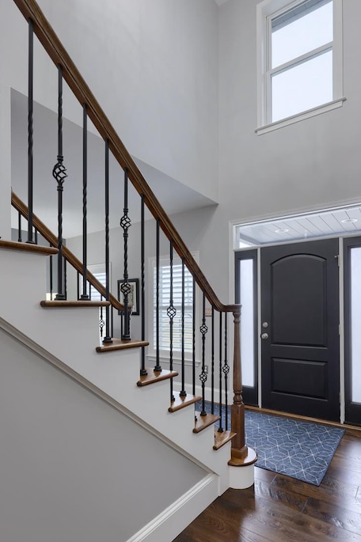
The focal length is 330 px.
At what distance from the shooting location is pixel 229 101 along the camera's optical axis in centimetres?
448

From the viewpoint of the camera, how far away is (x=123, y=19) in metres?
3.24

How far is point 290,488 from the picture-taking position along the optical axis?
2.15 m

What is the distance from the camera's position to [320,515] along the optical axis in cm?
185

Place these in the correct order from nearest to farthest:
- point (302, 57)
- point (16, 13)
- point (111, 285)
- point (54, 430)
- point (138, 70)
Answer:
point (54, 430) → point (16, 13) → point (138, 70) → point (302, 57) → point (111, 285)

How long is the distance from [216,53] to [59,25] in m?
2.58

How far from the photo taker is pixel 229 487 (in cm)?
216

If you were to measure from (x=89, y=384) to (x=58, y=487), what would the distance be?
15.7 inches

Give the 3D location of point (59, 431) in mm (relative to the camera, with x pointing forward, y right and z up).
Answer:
(1223, -458, -616)

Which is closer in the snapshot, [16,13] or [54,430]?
[54,430]

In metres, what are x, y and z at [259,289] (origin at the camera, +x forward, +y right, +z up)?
(4.02, 0.97, -0.25)

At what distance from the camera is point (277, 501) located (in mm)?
2001

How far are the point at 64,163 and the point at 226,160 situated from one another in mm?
2018

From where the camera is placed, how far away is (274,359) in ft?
12.5

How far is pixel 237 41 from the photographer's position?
450 cm

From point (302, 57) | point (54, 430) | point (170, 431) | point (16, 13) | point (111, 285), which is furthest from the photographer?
point (111, 285)

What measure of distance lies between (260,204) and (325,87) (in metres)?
1.40

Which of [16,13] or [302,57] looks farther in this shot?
[302,57]

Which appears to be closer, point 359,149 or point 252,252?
point 359,149

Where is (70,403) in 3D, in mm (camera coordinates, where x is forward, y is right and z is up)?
(1266, -430, -522)

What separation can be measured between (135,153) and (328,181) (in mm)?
2030

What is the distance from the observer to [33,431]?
3.76ft

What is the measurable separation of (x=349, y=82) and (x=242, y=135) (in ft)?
4.05
